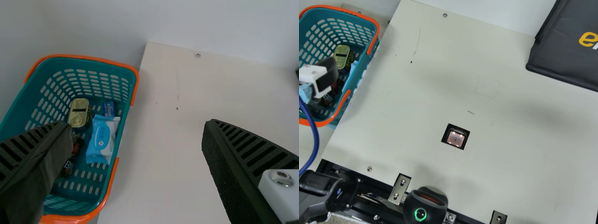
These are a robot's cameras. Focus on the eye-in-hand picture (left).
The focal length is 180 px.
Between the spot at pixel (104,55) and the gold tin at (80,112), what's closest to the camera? The gold tin at (80,112).
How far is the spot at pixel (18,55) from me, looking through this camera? Approximately 543mm.
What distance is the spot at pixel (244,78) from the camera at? Approximately 553mm.
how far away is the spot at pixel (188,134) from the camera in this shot Approximately 464mm.
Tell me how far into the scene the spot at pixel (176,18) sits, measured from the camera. Approximately 510mm.
